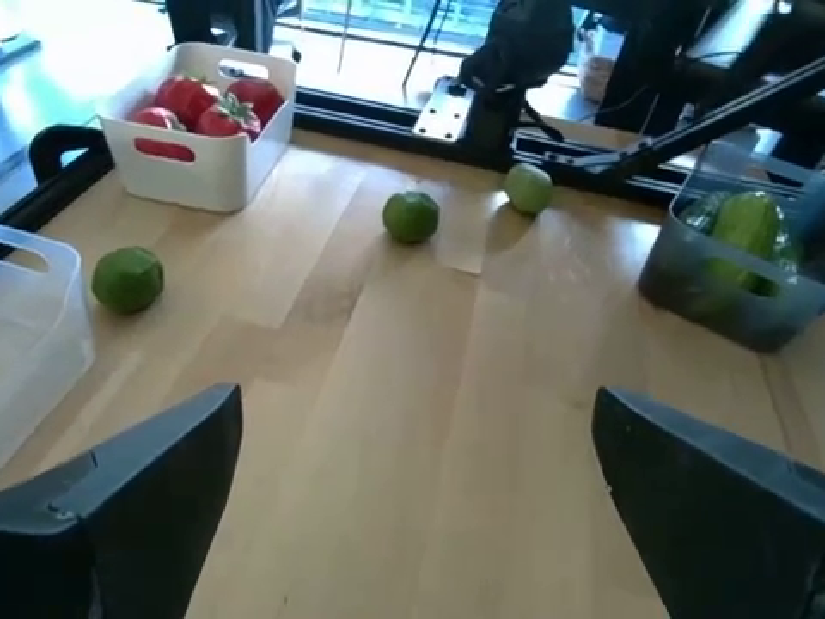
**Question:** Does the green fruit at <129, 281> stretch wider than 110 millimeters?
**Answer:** No.

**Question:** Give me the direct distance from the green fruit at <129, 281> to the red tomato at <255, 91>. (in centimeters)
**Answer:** 28 centimeters.

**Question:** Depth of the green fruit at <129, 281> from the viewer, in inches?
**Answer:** 16 inches.

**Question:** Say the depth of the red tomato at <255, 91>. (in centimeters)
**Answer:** 59 centimeters.

